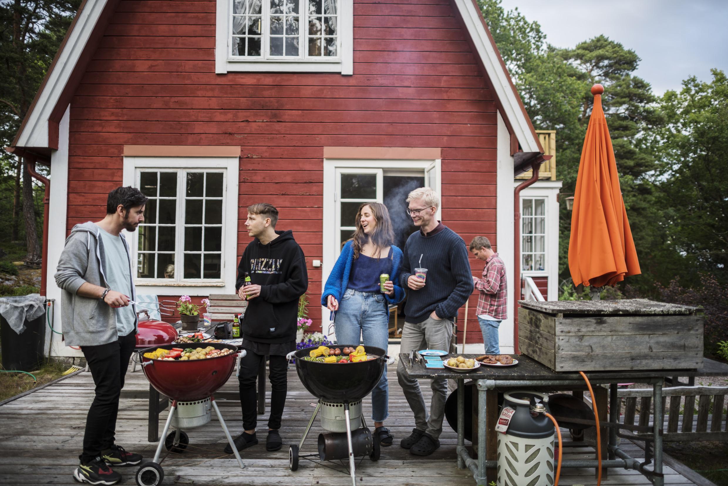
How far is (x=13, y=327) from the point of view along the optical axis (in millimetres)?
5711

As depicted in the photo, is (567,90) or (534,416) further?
(567,90)

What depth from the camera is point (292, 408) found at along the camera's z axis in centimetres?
449

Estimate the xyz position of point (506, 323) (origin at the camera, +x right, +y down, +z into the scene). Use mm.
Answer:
(1911, 1077, 6285)

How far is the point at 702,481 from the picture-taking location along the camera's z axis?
3.06 m

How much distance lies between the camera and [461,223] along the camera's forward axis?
633 centimetres

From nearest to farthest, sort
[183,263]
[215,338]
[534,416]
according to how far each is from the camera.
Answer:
[534,416] < [215,338] < [183,263]

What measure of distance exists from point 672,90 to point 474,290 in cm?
2240

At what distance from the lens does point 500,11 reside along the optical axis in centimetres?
2392

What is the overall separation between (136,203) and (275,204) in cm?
320

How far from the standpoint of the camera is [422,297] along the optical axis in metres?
3.51

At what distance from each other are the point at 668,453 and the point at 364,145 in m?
4.68

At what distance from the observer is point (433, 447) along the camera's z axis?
346cm

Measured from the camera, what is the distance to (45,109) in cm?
586

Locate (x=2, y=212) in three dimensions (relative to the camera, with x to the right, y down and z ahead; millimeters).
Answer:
(-15044, -1259, 19484)

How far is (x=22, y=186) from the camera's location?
19.3 metres

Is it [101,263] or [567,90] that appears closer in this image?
[101,263]

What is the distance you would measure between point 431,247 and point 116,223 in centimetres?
221

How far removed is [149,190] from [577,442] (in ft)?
19.0

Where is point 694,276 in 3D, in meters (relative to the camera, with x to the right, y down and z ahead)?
(8.60, 0.88, 12.19)

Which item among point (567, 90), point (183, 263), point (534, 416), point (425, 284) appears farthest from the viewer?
point (567, 90)

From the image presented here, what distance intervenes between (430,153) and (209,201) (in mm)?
3064

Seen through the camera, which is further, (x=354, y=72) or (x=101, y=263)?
(x=354, y=72)
